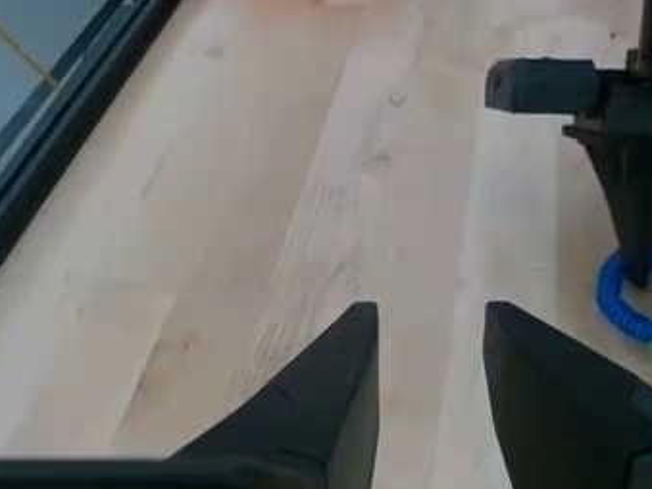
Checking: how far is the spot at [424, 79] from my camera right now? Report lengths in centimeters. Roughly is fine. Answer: approx. 40 centimeters
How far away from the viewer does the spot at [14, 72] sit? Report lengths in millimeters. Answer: approx. 2159 millimeters
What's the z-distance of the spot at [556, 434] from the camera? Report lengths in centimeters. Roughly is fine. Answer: approx. 7 centimeters
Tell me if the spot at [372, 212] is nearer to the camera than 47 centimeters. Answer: yes
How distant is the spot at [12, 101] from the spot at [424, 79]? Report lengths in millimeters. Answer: approx. 2008 millimeters
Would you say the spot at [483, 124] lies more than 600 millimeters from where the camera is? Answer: no
